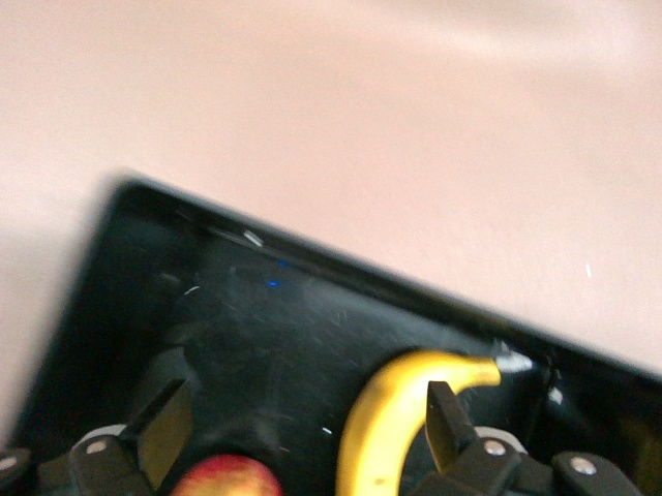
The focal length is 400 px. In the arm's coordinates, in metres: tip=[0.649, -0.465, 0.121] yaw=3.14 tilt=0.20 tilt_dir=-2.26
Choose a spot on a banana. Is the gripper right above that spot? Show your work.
Banana: pixel (387, 415)
Where the gripper would land: (299, 350)
Gap right in the image ≈ 0.057 m
Gap up in the image ≈ -0.041 m
Image right, in the arm's axes = (cos(yaw), sin(yaw)) = (cos(3.14), sin(3.14)) = (-1.000, 0.002)
Image up, in the arm's axes = (-sin(yaw), cos(yaw)) = (-0.002, -1.000)
Move = gap right × image right + gap up × image up = 0.057 × (-1.000, 0.002) + (-0.041) × (-0.002, -1.000) = (-0.057, 0.041) m
New position = tip + move = (0.649, -0.465) + (-0.057, 0.041) = (0.592, -0.424) m
Length of the move = √((-0.057)² + 0.041²) = 0.070 m
Lined up (within 0.02 m)? 0.070 ≥ 0.02, so no
